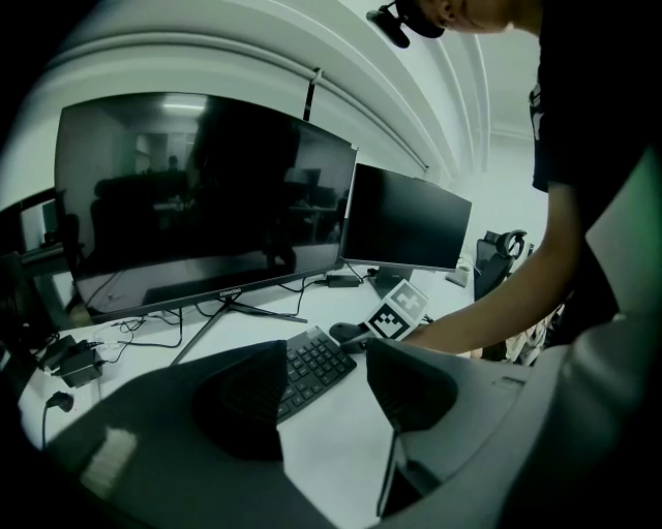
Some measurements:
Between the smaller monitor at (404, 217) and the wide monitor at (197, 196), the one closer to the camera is the wide monitor.
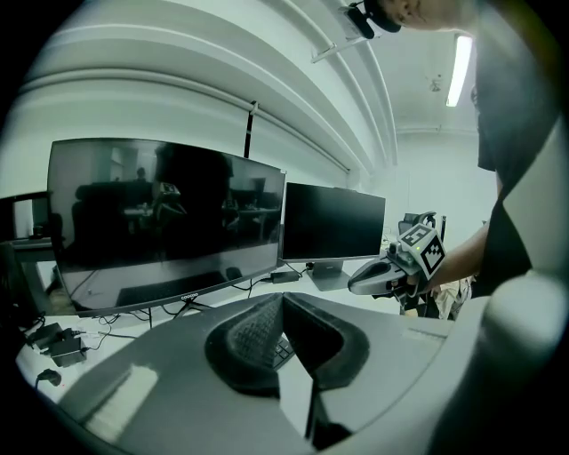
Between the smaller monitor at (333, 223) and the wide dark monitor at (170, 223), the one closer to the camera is the wide dark monitor.
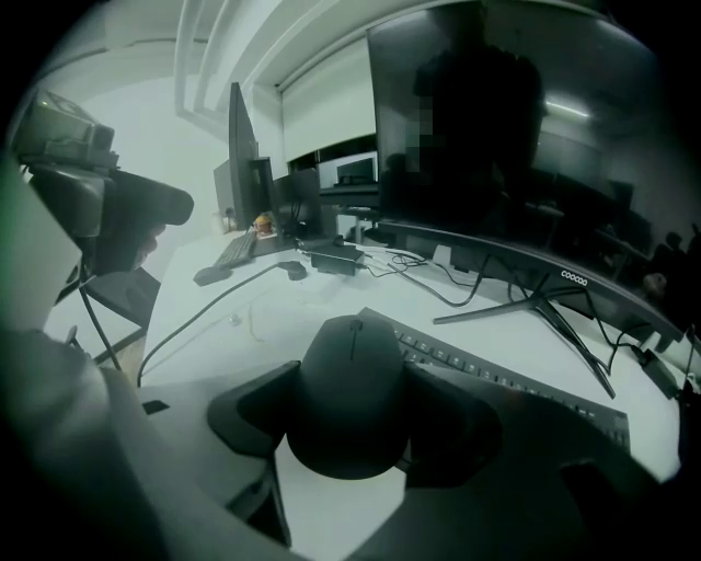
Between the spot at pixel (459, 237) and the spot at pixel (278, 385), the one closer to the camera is the spot at pixel (278, 385).
